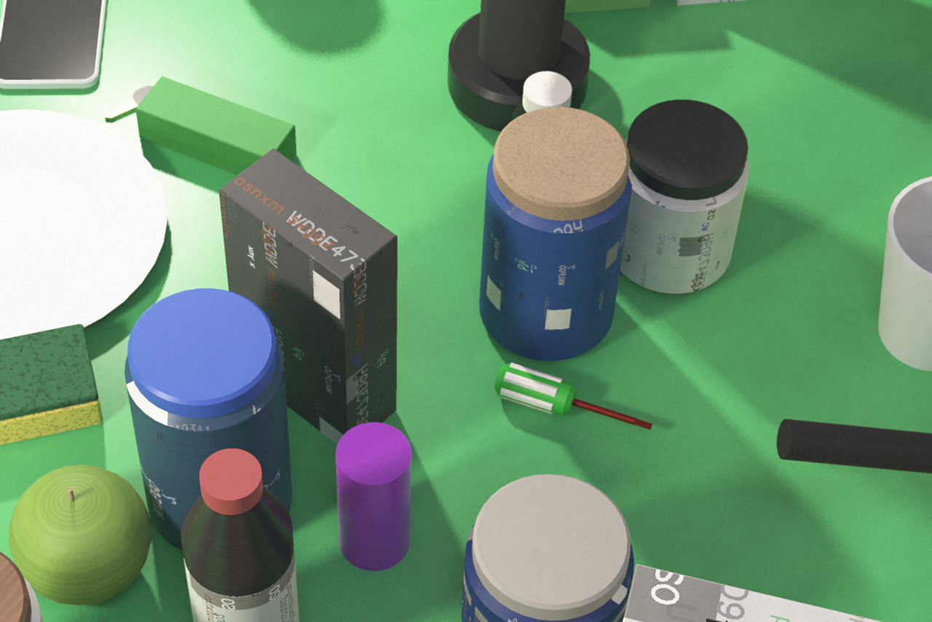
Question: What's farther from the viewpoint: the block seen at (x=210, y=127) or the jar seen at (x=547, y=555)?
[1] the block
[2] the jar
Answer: 1

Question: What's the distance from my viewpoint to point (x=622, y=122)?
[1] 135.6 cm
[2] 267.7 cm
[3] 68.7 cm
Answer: 1

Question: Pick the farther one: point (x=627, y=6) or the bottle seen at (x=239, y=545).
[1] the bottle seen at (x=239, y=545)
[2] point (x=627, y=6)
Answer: 2

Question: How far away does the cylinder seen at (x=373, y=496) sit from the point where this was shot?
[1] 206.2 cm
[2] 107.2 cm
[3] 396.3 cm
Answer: 2

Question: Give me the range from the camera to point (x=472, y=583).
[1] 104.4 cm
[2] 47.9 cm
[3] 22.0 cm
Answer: 1

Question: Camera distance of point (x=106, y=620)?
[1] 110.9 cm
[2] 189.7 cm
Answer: 1

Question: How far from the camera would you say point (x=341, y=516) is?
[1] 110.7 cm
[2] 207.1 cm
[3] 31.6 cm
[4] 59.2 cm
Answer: 1

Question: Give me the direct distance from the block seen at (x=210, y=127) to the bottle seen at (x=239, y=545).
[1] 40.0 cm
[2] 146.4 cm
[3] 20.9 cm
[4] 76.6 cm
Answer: 1

